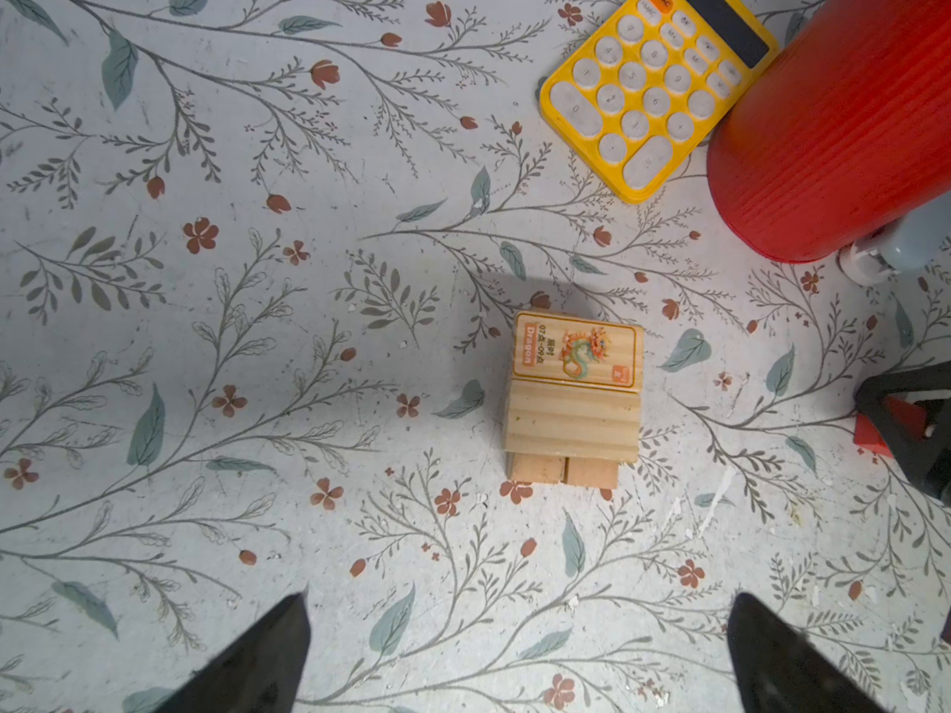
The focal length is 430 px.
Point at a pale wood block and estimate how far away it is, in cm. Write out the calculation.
Location: (590, 473)
Edge pixels: (567, 470), (617, 476)
Span in pixels = sqrt((617 - 567)^2 + (476 - 470)^2) = 50 px
Actual span: about 2.4 cm
Distance = focal length * actual span / span in pixels = 430 * 2.4 / 50 = 20.6 cm
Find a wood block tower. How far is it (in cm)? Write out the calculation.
Location: (573, 422)
Edge pixels: (508, 394), (640, 406)
Span in pixels = sqrt((640 - 508)^2 + (406 - 394)^2) = 133 px
Actual span: about 6.0 cm
Distance = focal length * actual span / span in pixels = 430 * 6.0 / 133 = 19.4 cm
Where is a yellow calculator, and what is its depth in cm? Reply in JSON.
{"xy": [636, 98], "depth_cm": 24.8}
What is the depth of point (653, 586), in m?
0.226
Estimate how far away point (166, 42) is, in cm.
22.1
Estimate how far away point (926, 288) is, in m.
0.279
